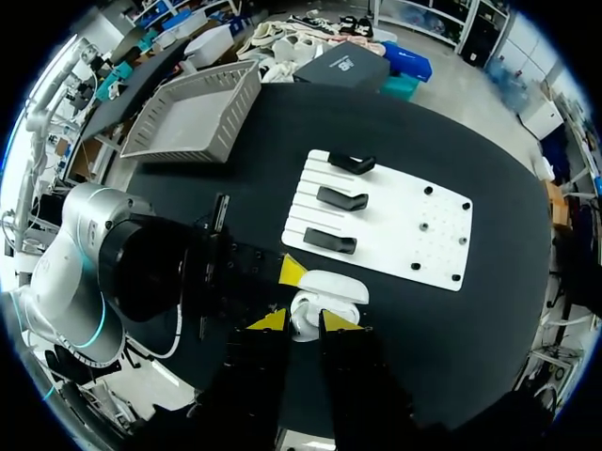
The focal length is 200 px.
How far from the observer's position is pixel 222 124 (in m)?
0.28

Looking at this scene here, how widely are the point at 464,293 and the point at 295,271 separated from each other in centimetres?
30.1

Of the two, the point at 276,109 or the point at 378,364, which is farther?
the point at 276,109

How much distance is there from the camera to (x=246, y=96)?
31.5 centimetres

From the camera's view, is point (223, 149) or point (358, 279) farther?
point (223, 149)

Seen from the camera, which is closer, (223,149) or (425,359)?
(425,359)

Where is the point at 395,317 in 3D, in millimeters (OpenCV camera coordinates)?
(136, 122, 259)

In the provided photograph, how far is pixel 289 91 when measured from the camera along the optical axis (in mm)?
343

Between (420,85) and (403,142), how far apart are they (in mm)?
1620

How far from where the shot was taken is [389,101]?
0.31m

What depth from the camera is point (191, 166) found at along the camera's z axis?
0.35m

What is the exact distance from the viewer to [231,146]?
33.4 centimetres

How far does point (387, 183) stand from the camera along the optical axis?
0.912 feet

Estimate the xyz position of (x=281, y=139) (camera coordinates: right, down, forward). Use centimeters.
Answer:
(-4.2, -17.3, 32.4)

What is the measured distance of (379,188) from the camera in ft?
0.91

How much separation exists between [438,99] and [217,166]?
5.933ft

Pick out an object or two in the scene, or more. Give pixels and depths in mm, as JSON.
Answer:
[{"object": "white plate", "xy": [404, 221], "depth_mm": 268}, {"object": "case", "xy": [330, 299], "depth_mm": 133}]

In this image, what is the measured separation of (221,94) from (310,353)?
23.29 inches
